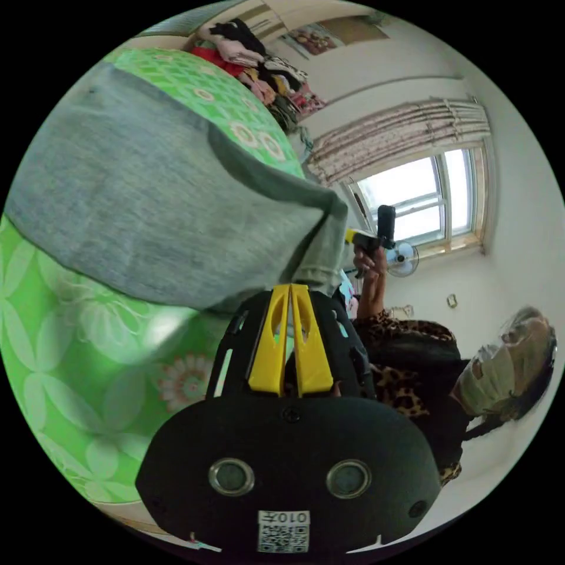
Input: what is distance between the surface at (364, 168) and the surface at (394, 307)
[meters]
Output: 2.231 meters
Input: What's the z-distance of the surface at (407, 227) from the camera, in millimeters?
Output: 2313 millimeters
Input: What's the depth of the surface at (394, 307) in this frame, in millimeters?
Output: 2492 millimeters
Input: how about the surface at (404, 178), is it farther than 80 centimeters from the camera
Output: yes
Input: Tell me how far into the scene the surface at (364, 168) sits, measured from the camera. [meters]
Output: 1.430 meters
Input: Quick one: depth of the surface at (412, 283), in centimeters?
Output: 245.2 centimeters
